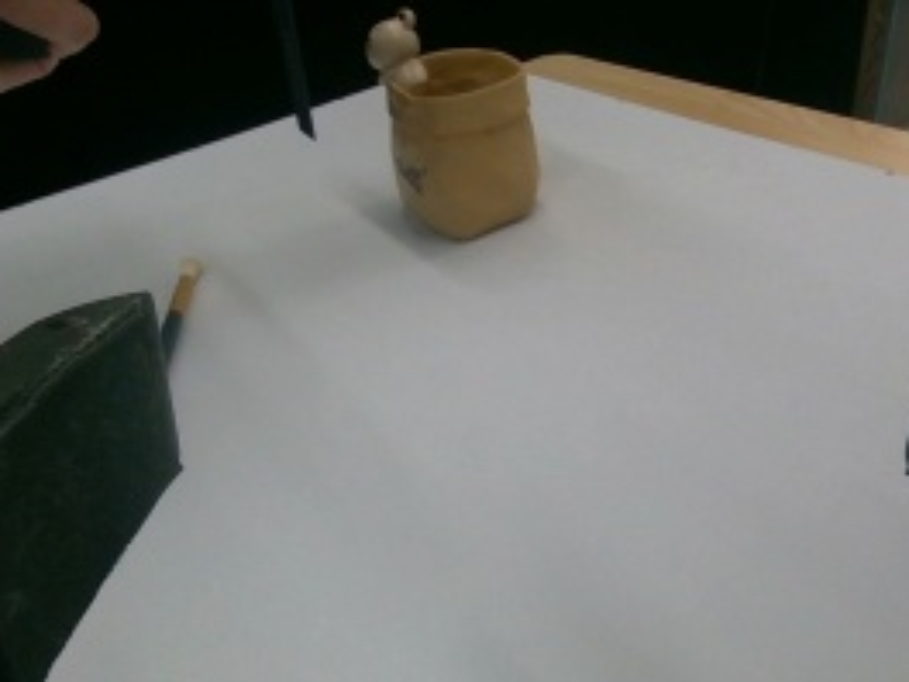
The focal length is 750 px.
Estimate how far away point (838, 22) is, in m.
1.361
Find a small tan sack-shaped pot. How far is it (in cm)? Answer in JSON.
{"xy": [463, 142], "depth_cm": 36.0}
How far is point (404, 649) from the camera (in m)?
0.209
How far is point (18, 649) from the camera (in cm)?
6.3
